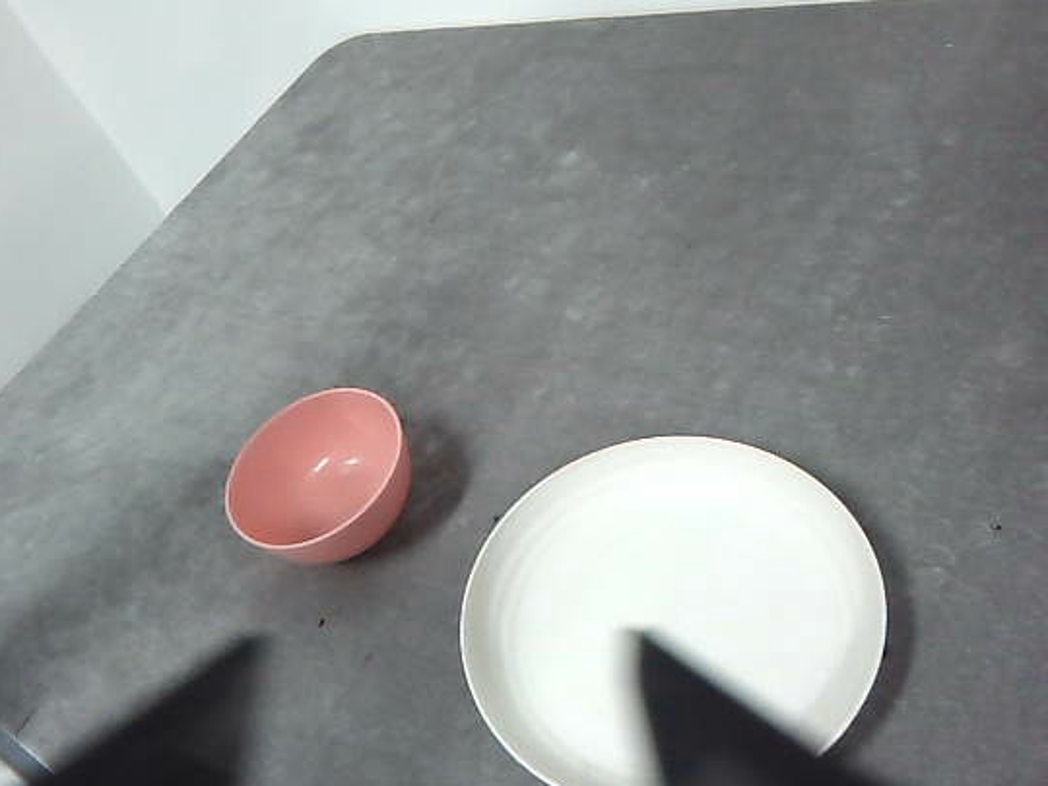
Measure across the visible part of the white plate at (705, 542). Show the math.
True size: about 20.3 cm
Opposite edges: (473, 697), (865, 538)
Apparent size = sqrt((865 - 473)^2 + (697 - 538)^2) = 423 px
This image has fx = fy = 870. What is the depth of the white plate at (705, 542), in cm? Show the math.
Distance = focal length * true size / apparent size = 870 * 20.3 / 423 = 41.8 cm
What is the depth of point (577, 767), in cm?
41.5
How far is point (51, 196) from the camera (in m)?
1.223
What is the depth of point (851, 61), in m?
0.656
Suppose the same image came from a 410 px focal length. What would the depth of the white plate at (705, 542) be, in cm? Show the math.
Distance = focal length * true size / apparent size = 410 * 20.3 / 423 = 19.7 cm
